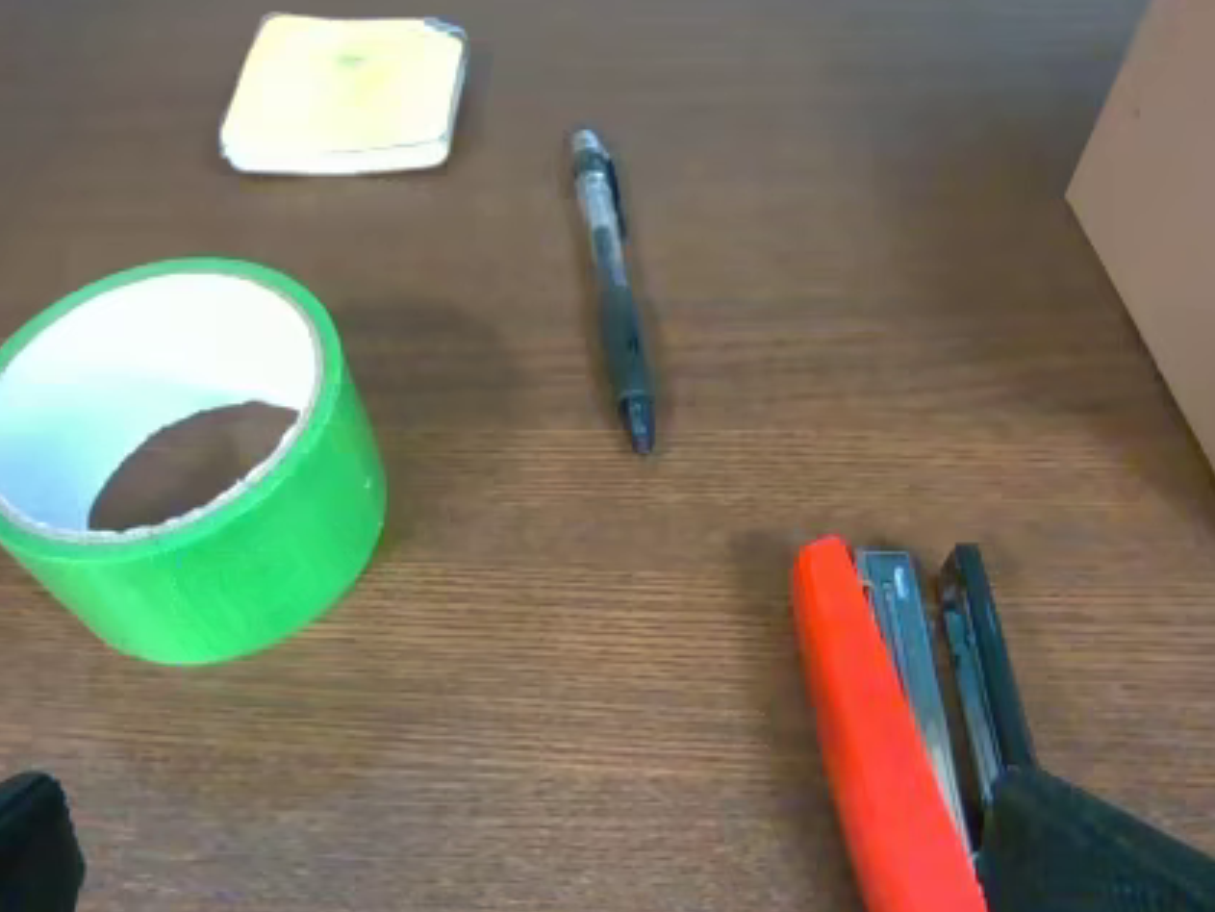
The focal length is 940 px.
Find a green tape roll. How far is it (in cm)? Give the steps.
Location: (197, 333)
Edge pixels: (47, 313), (333, 599)
Span in pixels = √((333 − 47)² + (599 − 313)²) = 404 px
Real span ≈ 9.8 cm
Distance from the camera = focal length × real span / span in pixels = 940 × 9.8 / 404 = 22.8 cm
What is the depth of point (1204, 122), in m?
0.23
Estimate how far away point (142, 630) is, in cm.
21.3
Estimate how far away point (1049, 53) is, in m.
0.34
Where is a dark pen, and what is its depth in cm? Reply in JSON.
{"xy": [593, 171], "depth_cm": 31.2}
